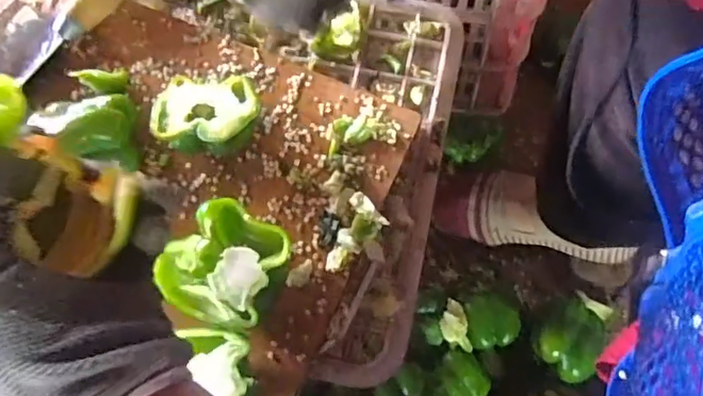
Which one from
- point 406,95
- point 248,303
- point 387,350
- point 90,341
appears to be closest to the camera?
point 90,341

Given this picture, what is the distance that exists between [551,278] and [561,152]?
21.0 centimetres

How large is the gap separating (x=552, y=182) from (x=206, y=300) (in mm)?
367

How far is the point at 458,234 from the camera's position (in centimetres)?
74.2

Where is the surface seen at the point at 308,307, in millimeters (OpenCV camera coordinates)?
(-31, 80, 445)

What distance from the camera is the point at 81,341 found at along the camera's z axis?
0.227m

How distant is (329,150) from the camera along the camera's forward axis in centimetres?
47.9

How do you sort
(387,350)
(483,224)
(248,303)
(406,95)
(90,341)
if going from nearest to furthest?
(90,341) → (248,303) → (387,350) → (406,95) → (483,224)

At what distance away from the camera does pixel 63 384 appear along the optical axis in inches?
8.65

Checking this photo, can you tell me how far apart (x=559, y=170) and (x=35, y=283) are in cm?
49.6

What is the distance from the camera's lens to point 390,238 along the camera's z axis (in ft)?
1.577

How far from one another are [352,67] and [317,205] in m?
0.134

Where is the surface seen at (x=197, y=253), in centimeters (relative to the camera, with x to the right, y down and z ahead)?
(-10.5, 3.8, 41.6)

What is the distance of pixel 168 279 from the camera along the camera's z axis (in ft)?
1.358

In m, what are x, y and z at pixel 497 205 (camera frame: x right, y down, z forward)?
(0.171, 0.009, 0.713)

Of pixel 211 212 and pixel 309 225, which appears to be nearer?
pixel 211 212

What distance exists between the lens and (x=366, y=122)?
0.485m

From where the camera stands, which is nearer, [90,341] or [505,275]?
[90,341]

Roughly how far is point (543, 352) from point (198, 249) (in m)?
0.406

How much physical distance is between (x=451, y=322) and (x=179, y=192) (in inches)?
13.22

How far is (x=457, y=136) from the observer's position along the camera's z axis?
0.766m

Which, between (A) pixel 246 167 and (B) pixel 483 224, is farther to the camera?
(B) pixel 483 224

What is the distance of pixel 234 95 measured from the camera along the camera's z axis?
0.460 meters
